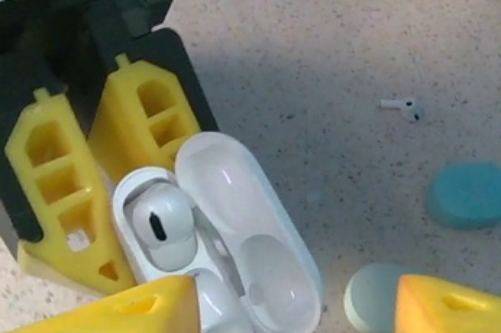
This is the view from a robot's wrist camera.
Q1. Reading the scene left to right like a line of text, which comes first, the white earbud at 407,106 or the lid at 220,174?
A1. the lid

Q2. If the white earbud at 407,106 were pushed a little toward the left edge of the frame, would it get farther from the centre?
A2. no

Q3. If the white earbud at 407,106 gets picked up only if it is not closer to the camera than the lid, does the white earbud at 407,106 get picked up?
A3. yes

